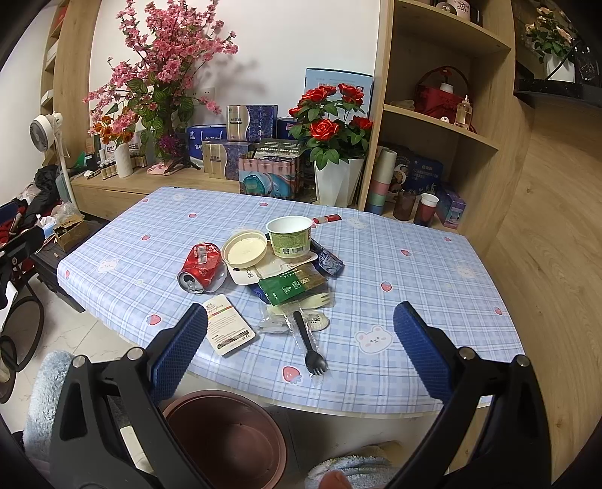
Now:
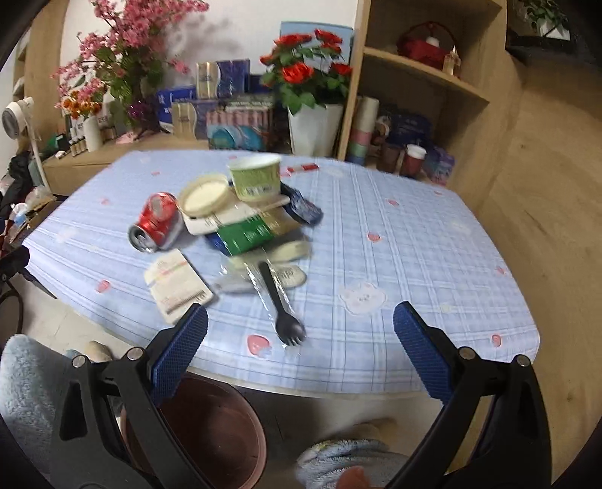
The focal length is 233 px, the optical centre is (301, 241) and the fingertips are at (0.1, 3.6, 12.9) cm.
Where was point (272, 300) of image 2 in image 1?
[303, 340]
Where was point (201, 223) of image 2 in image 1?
[244, 274]
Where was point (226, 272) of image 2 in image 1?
[268, 318]
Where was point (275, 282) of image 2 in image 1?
[306, 327]
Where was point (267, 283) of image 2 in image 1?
[299, 327]
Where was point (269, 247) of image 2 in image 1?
[301, 298]
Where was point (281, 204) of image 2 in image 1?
[311, 260]
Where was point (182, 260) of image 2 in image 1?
[228, 304]
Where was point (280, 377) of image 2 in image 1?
[306, 398]
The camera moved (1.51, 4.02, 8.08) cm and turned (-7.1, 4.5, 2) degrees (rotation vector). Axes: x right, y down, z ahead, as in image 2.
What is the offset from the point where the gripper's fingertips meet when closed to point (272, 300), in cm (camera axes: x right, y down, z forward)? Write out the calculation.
Same point in image 1: (303, 340)
Lens distortion: too large to triangulate
Depth ≈ 26.3 cm
Right of the camera ≈ -3.4 cm
Down from the camera ≈ 6.9 cm
Offset = (right, down, depth) - fingertips = (-3.4, 6.9, 26.3) - (0.1, 3.6, 12.9) = (-3.5, 3.3, 13.4) cm
Would closing now pinch that exact spot? no
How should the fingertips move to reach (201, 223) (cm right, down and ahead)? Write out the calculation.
Same point in image 1: (244, 274)
Lens distortion: too large to triangulate
Depth ≈ 32.3 cm
Right of the camera ≈ -14.9 cm
Down from the camera ≈ -2.7 cm
Offset = (right, down, depth) - fingertips = (-14.9, -2.7, 32.3) - (0.1, 3.6, 12.9) = (-15.0, -6.3, 19.4) cm
Would closing now pinch that exact spot? no
